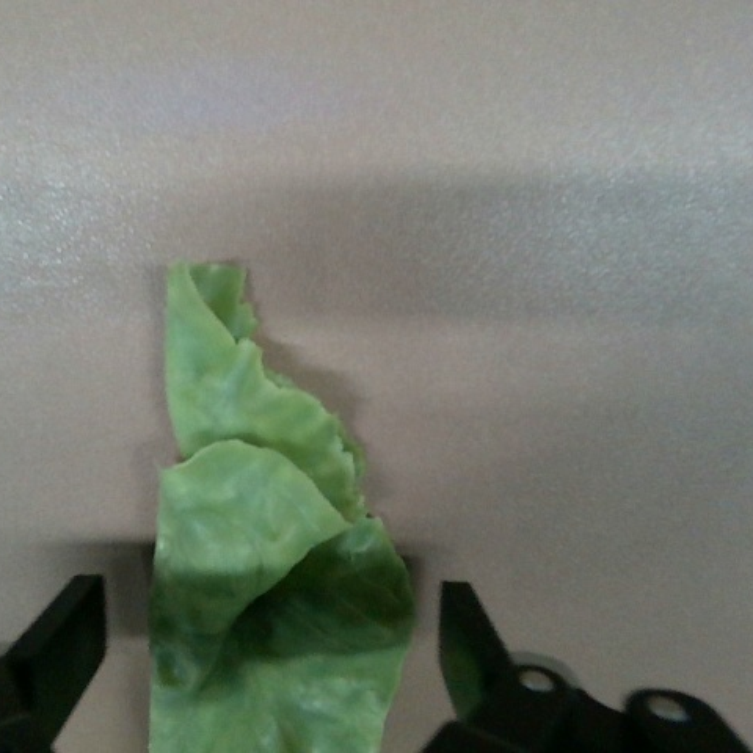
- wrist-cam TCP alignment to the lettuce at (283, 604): 0.00 m to the right / 0.01 m up
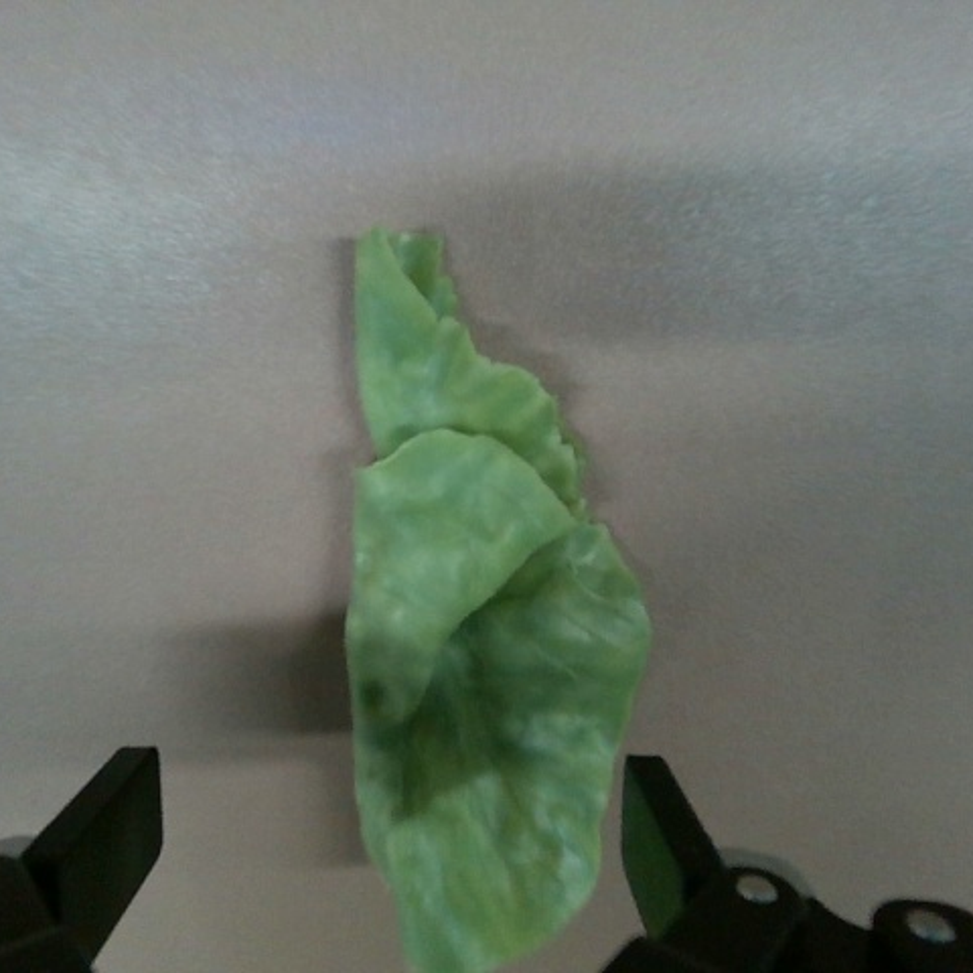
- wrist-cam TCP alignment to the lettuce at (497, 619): 0.02 m to the right / 0.04 m up
